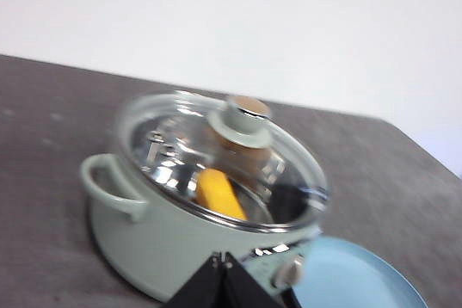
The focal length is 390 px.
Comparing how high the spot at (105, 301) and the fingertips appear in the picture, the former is lower.
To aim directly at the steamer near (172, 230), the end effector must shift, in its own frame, down.
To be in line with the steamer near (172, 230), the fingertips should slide 4.2 cm to the left.
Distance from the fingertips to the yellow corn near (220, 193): 32.4 cm.
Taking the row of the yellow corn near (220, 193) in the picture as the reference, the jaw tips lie below it.
